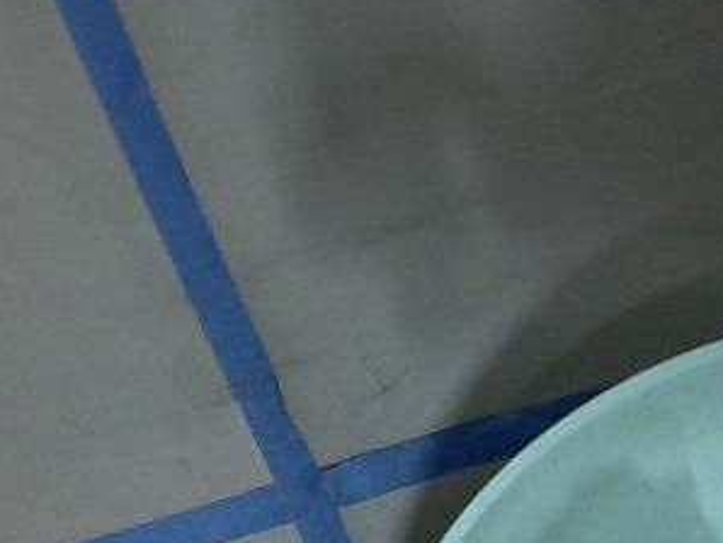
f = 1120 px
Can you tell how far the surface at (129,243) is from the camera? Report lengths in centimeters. 22.9cm.
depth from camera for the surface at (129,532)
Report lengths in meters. 0.252m.
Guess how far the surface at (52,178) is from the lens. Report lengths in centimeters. 22.7cm.
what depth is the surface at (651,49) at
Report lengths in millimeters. 201mm.
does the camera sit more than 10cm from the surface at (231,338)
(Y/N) Y.
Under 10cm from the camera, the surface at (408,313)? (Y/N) N.
